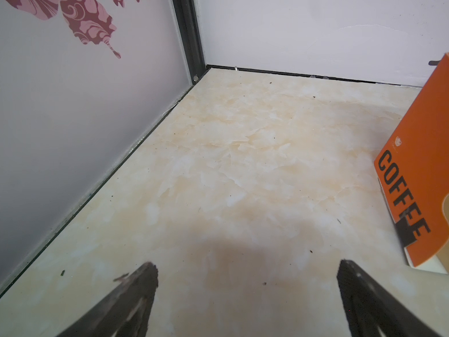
[request] How big is the sideways gap from the hand to the orange coffee filter box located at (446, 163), and which way? Answer in cm. Just the number. Count right as positive.
[reply] 14.2
[request] by how far is the orange coffee filter box above or below the gripper axis in the wrist cam image
Answer in cm. Just the number. Count down as positive.
[reply] -2.7
[request] How far should I advance the hand so its fingertips are level with the orange coffee filter box? Answer in cm. Just the number.
[reply] 5.7
